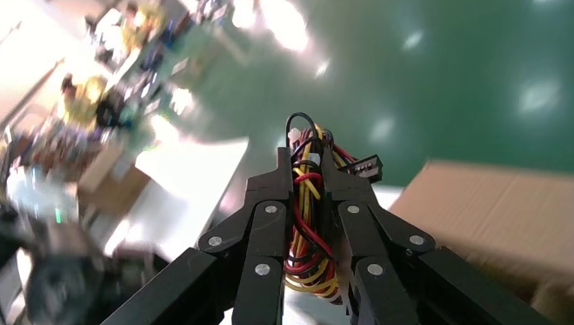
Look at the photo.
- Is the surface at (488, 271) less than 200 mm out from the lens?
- no
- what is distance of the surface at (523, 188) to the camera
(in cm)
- 46 cm
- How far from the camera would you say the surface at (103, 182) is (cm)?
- 191 cm
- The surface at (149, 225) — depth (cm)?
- 163 cm
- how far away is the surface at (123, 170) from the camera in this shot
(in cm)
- 198 cm
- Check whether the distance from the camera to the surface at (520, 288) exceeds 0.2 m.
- yes
